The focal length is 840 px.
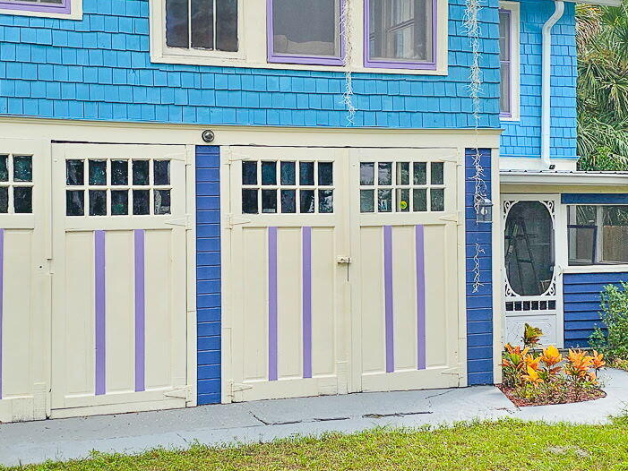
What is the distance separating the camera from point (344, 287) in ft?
24.4

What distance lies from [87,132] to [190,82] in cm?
96

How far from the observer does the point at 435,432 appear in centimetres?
640

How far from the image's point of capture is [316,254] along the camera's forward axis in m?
7.37

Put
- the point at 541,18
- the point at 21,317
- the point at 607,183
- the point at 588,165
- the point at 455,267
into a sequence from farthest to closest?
the point at 588,165
the point at 541,18
the point at 607,183
the point at 455,267
the point at 21,317

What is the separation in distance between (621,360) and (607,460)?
3729 millimetres

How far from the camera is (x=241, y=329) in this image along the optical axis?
280 inches

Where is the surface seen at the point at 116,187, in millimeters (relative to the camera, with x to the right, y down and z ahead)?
(-1607, -390, 6680)

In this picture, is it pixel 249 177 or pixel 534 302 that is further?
pixel 534 302

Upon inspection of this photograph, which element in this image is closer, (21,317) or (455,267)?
(21,317)

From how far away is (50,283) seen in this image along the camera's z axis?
6.42m

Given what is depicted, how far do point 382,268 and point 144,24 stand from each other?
2959mm

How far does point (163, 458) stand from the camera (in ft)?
18.4

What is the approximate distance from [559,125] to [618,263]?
245 cm

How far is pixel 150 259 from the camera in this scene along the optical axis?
22.3 ft

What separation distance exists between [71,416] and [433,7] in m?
4.78

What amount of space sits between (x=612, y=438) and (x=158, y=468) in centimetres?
324

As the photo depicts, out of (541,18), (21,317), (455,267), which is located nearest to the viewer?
(21,317)

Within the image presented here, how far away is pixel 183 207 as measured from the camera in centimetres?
689

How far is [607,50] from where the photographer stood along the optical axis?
14.3m

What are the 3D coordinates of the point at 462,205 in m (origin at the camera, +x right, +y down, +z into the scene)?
(1.38, -0.29, 7.88)

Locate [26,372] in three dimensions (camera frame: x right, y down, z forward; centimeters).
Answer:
(-222, 105, 638)

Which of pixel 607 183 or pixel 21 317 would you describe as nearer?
pixel 21 317
